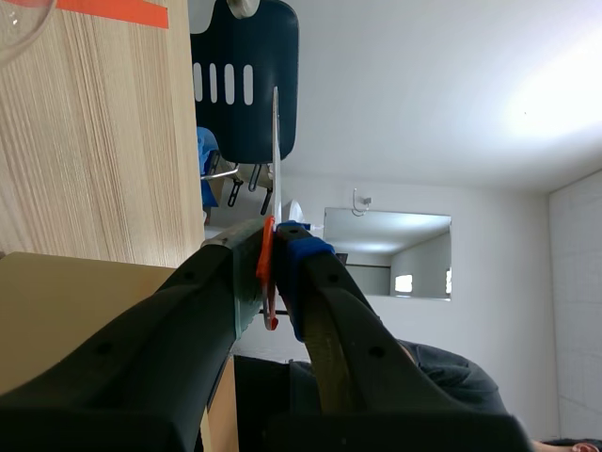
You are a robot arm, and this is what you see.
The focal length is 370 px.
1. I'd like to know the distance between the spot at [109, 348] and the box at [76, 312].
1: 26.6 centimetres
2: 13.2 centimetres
2
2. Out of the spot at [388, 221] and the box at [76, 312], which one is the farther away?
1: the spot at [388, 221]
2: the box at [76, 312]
1
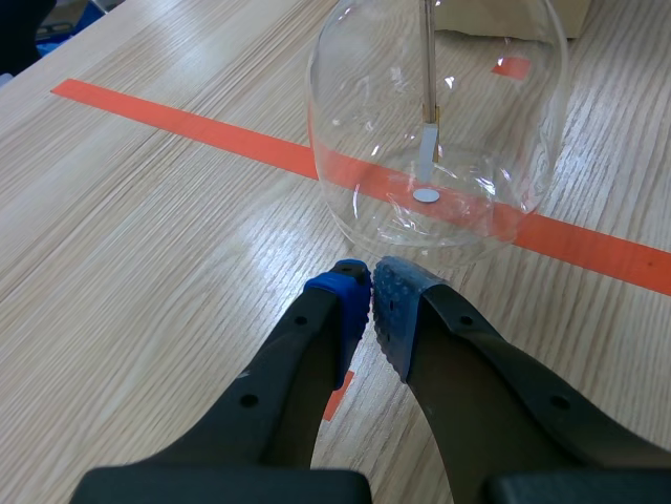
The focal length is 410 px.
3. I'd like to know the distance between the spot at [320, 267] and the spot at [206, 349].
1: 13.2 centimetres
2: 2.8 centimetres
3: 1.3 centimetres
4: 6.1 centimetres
4
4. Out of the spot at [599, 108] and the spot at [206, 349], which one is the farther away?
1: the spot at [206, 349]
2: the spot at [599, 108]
2
